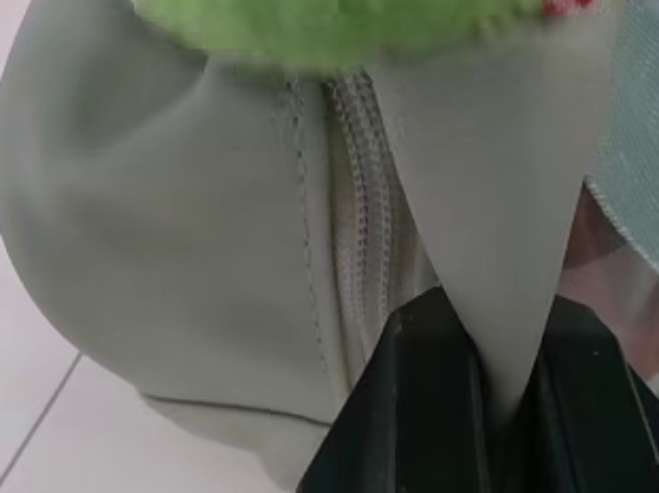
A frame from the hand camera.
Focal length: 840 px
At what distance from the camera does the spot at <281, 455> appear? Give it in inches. 7.9
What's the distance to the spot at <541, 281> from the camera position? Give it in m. 0.068
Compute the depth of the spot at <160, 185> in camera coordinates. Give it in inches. 4.6
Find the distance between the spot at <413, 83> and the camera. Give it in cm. 6.0
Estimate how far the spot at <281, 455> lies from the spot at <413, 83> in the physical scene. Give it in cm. 15.4
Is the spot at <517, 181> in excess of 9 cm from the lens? No.
